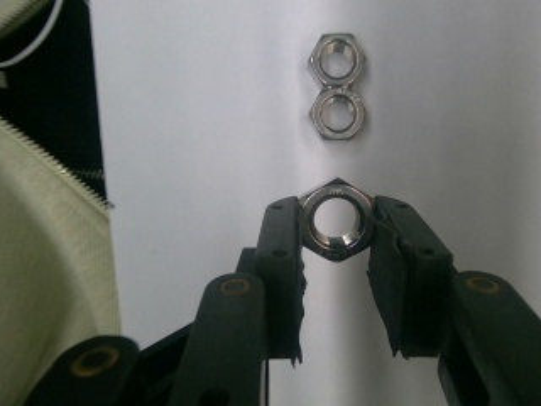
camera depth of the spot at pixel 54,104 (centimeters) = 19.8
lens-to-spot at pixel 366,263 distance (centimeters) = 16.1
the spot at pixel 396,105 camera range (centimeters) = 15.2
